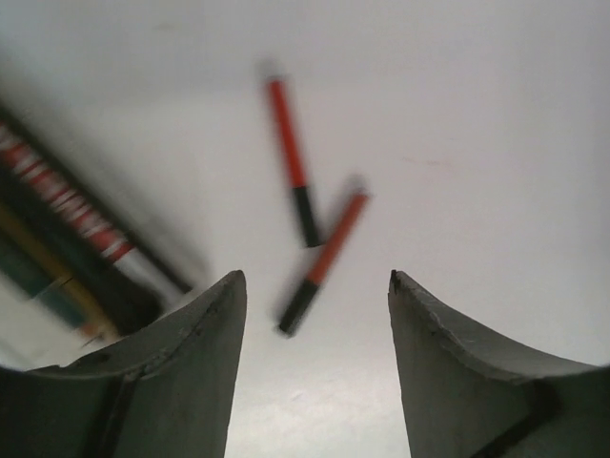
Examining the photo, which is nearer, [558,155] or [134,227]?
[134,227]

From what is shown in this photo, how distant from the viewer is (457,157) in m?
0.28

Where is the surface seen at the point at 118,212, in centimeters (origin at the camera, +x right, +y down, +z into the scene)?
(-10.4, -0.9, 23.3)

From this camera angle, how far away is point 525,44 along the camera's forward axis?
0.28m

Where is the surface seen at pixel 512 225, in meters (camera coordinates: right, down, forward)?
(0.152, -0.002, 0.292)

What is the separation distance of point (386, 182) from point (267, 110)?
90 millimetres

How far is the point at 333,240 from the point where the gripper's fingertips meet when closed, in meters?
0.11

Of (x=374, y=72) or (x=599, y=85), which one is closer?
(x=374, y=72)

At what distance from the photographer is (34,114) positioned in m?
0.23

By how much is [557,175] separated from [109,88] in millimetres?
305

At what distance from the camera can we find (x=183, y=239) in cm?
25.0

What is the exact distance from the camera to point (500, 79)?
0.28 metres

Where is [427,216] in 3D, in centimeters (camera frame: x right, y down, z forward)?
(8.4, -0.9, 27.9)

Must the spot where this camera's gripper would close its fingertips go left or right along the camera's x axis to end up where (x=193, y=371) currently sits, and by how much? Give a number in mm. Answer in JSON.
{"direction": "left", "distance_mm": 28}

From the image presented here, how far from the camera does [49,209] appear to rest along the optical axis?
0.22 meters

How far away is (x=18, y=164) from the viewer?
0.21 meters

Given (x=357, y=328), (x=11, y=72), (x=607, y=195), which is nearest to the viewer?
(x=11, y=72)

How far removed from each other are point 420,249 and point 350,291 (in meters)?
0.06

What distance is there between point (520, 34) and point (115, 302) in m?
0.31

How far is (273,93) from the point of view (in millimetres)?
244

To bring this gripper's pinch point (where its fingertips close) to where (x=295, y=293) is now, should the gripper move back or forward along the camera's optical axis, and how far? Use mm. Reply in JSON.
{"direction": "forward", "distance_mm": 116}

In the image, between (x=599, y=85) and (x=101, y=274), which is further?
(x=599, y=85)

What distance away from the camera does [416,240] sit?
0.916 ft

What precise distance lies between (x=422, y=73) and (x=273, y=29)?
0.329 ft

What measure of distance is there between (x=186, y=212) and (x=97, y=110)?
74mm

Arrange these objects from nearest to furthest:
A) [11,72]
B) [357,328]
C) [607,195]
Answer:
[11,72]
[357,328]
[607,195]

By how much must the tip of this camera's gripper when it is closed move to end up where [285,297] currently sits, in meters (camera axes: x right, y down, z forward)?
(-0.017, 0.026, 0.117)
